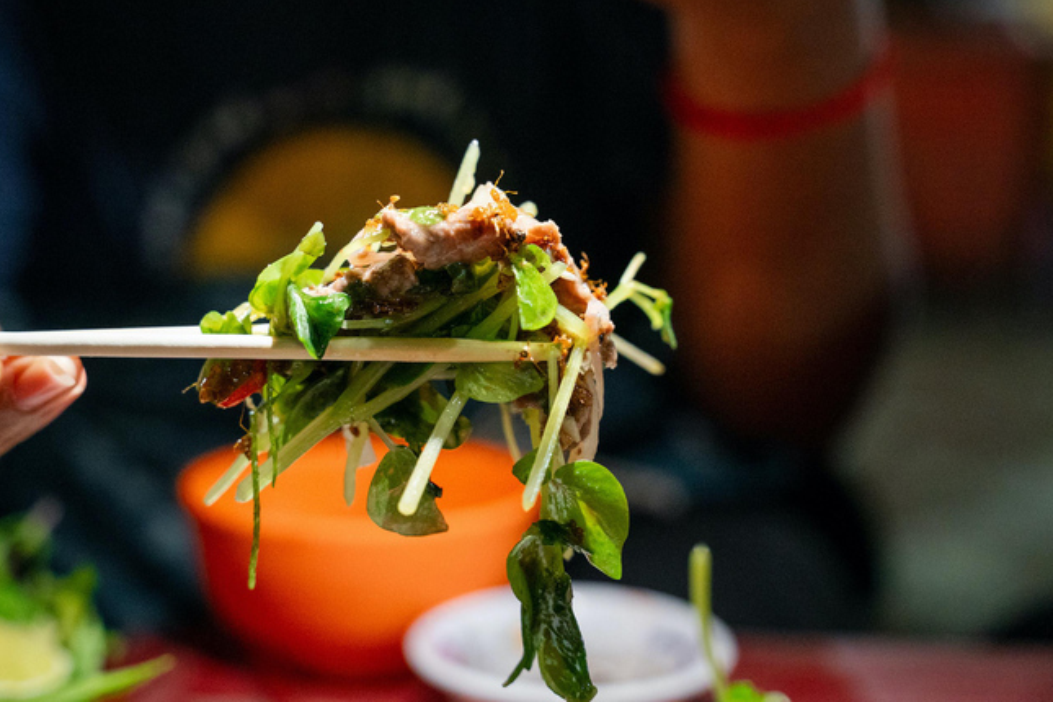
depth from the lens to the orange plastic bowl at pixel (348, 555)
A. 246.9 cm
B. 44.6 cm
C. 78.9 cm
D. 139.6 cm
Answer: B
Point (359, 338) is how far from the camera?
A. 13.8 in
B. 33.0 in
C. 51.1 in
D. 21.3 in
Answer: A
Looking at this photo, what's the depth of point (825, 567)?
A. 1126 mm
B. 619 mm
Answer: B
